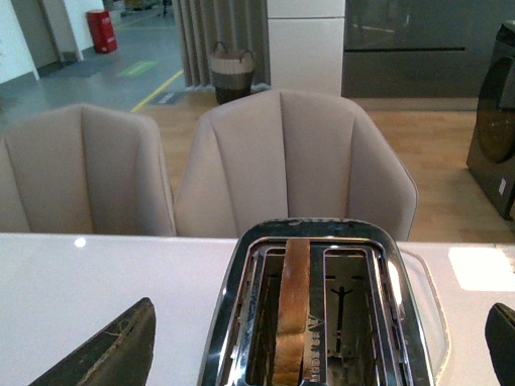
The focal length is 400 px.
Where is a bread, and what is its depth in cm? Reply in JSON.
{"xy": [294, 285], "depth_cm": 27.6}
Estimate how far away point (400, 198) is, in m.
0.826
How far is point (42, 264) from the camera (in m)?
0.677
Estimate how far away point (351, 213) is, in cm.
89.4
